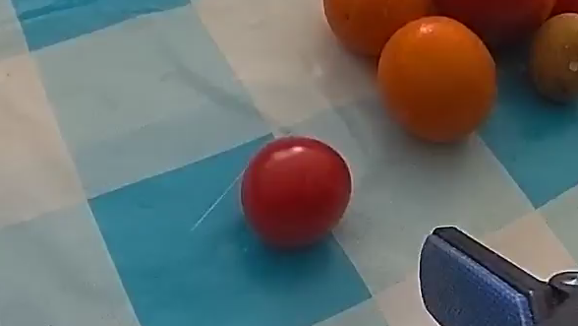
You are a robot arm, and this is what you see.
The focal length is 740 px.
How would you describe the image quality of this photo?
The picture is somewhat soft and low in resolution, though the main objects are still clear.
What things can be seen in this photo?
A red tomato, orange and red round produce, a brownish round item, a checked cloth and a gripper finger
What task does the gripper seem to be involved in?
Probably picking up or sorting produce
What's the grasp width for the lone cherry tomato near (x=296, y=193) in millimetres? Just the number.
28
